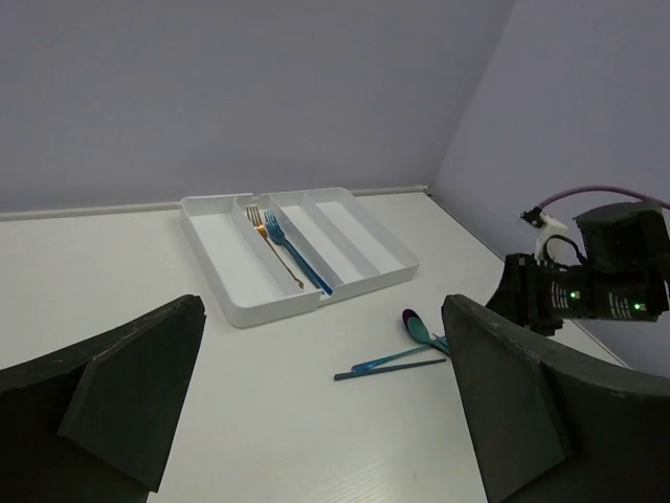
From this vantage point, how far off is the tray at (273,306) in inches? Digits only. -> 22.4
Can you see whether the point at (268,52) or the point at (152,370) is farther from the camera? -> point at (268,52)
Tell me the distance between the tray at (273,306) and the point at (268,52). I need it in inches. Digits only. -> 16.2
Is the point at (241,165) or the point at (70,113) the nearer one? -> point at (70,113)
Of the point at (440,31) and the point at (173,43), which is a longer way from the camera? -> point at (440,31)
